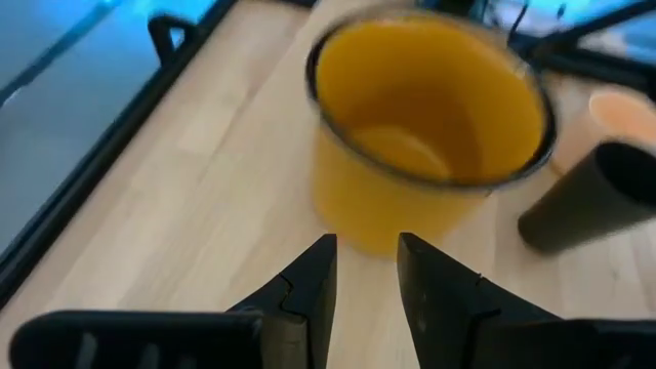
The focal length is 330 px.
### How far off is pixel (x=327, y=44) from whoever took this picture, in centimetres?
16.6 centimetres

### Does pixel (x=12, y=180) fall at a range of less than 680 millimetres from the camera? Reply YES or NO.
NO

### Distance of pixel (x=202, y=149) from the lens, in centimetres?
41.0 centimetres

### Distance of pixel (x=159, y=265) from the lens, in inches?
13.0 inches

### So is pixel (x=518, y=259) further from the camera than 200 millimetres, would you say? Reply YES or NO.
YES

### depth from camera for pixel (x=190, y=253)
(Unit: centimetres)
33.9 centimetres

